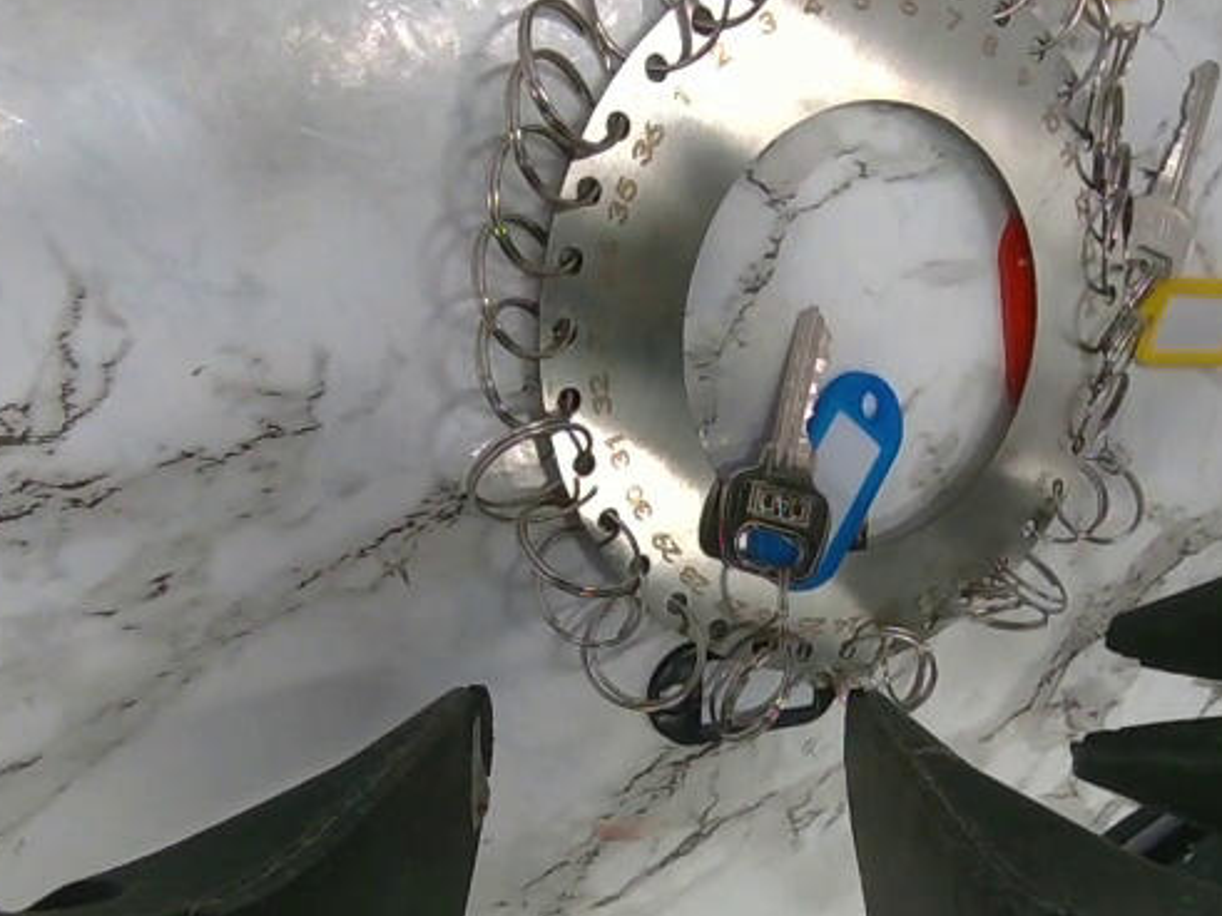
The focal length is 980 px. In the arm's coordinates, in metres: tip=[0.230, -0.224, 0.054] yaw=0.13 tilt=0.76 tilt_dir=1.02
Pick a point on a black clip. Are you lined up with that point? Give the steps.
Black clip: pixel (685, 725)
Going straight down, the gripper lands at: (556, 630)
Offset right in the image ≈ 0.027 m
Offset up in the image ≈ -0.025 m
Image right, in the arm's axes = (cos(yaw), sin(yaw)) = (cos(0.13), sin(0.13)) = (0.992, 0.130)
Image up, in the arm's axes = (-sin(yaw), cos(yaw)) = (-0.130, 0.992)
Move = offset right × image right + offset up × image up = 0.027 × (0.992, 0.130) + (-0.025) × (-0.130, 0.992) = (0.030, -0.021) m
Target = tip + move = (0.230, -0.224) + (0.030, -0.021) = (0.260, -0.245) m
Length of the move = √(0.030² + (-0.021)²) = 0.037 m
Lined up (within 0.02 m)? 0.037 ≥ 0.02, so no
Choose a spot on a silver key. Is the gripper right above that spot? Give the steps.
Silver key: pixel (1161, 217)
Going straight down, the gripper lands at: (556, 630)
Offset right in the image ≈ 0.156 m
Offset up in the image ≈ 0.078 m
Image right, in the arm's axes = (cos(yaw), sin(yaw)) = (cos(0.13), sin(0.13)) = (0.992, 0.130)
Image up, in the arm's axes = (-sin(yaw), cos(yaw)) = (-0.130, 0.992)
Move = offset right × image right + offset up × image up = 0.156 × (0.992, 0.130) + 0.078 × (-0.130, 0.992) = (0.145, 0.098) m
Target = tip + move = (0.230, -0.224) + (0.145, 0.098) = (0.375, -0.126) m
Length of the move = √(0.145² + 0.098²) = 0.175 m
Lined up (within 0.02 m)? 0.175 ≥ 0.02, so no
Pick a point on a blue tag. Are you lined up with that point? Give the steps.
Blue tag: pixel (862, 401)
Going straight down, the gripper lands at: (556, 630)
Offset right in the image ≈ 0.068 m
Offset up in the image ≈ 0.040 m
Image right, in the arm's axes = (cos(yaw), sin(yaw)) = (cos(0.13), sin(0.13)) = (0.992, 0.130)
Image up, in the arm's axes = (-sin(yaw), cos(yaw)) = (-0.130, 0.992)
Move = offset right × image right + offset up × image up = 0.068 × (0.992, 0.130) + 0.040 × (-0.130, 0.992) = (0.062, 0.049) m
Target = tip + move = (0.230, -0.224) + (0.062, 0.049) = (0.292, -0.175) m
Length of the move = √(0.062² + 0.049²) = 0.079 m
Lined up (within 0.02 m)? 0.079 ≥ 0.02, so no
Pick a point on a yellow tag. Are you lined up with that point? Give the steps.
Yellow tag: pixel (1205, 322)
Going straight down, the gripper lands at: (556, 630)
Offset right in the image ≈ 0.179 m
Offset up in the image ≈ 0.053 m
Image right, in the arm's axes = (cos(yaw), sin(yaw)) = (cos(0.13), sin(0.13)) = (0.992, 0.130)
Image up, in the arm's axes = (-sin(yaw), cos(yaw)) = (-0.130, 0.992)
Move = offset right × image right + offset up × image up = 0.179 × (0.992, 0.130) + 0.053 × (-0.130, 0.992) = (0.171, 0.076) m
Target = tip + move = (0.230, -0.224) + (0.171, 0.076) = (0.401, -0.148) m
Length of the move = √(0.171² + 0.076²) = 0.187 m
Lined up (within 0.02 m)? 0.187 ≥ 0.02, so no
